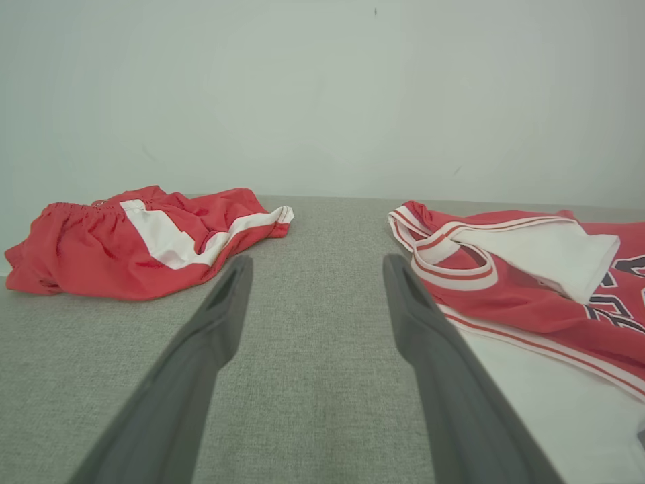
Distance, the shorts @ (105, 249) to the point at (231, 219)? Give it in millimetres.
116 mm

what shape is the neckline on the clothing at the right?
it's a rounded loop with striped trim.

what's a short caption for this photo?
sports clothes on a grey surface

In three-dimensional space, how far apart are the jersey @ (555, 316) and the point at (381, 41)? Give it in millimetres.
454 mm

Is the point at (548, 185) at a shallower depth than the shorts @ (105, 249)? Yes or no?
No

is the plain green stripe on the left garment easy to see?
the stripe is white, not green

